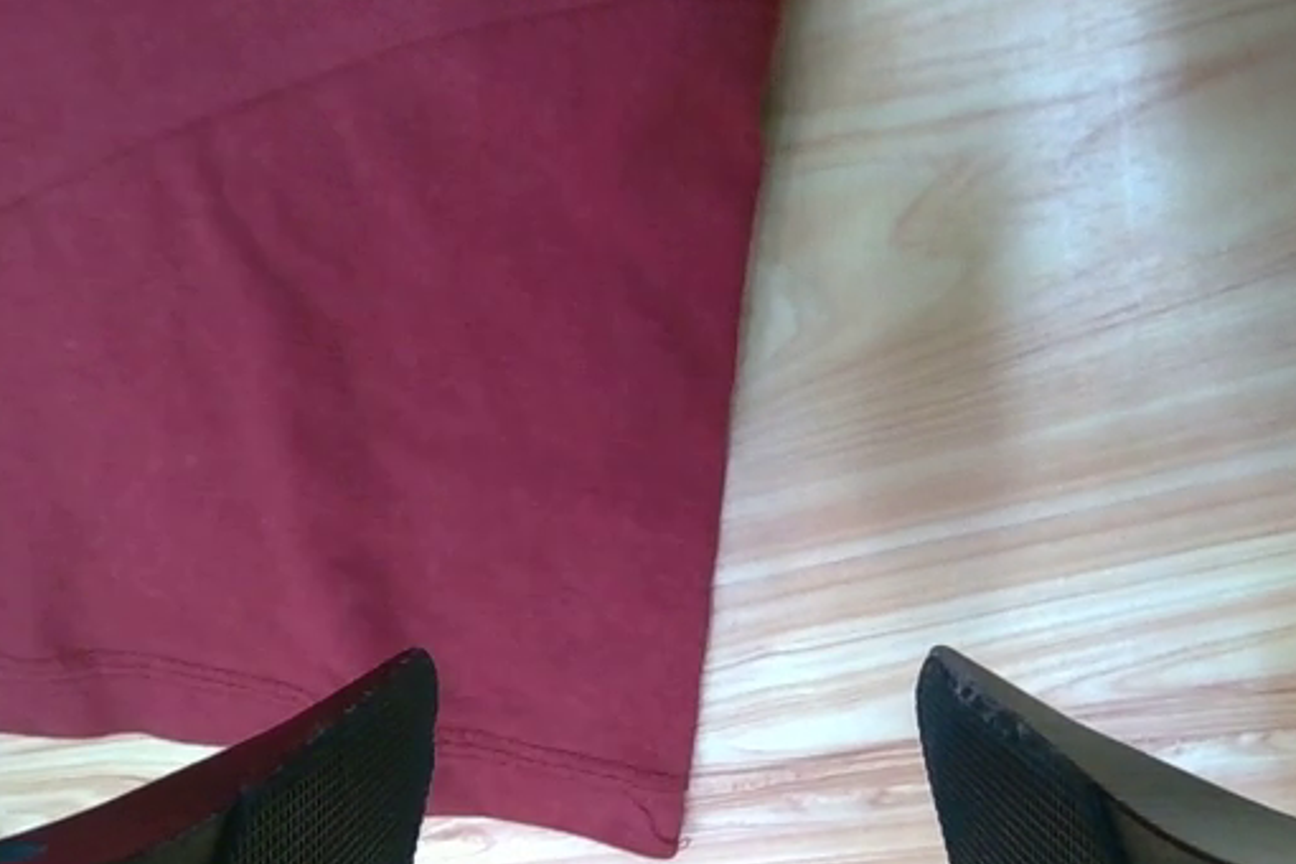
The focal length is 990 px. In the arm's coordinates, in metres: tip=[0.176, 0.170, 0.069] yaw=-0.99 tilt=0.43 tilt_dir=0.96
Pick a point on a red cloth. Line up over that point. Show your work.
Red cloth: at (318, 265)
Spot straight below the gripper: (729, 532)
Offset right in the image ≈ -0.078 m
Offset up in the image ≈ 0.051 m
Image right, in the arm's axes = (cos(yaw), sin(yaw)) = (cos(-0.99), sin(-0.99)) = (0.549, -0.836)
Image up, in the arm's axes = (-sin(yaw), cos(yaw)) = (0.836, 0.549)
Move = offset right * image right + offset up * image up = -0.078 * (0.549, -0.836) + 0.051 * (0.836, 0.549) = (0.000, 0.093) m
New position = tip + move = (0.176, 0.170) + (0.000, 0.093) = (0.176, 0.263) m
Length of the move = sqrt(0.000^2 + 0.093^2) = 0.093 m
Already lined up (within 0.02 m)? 0.093 >= 0.02, so no
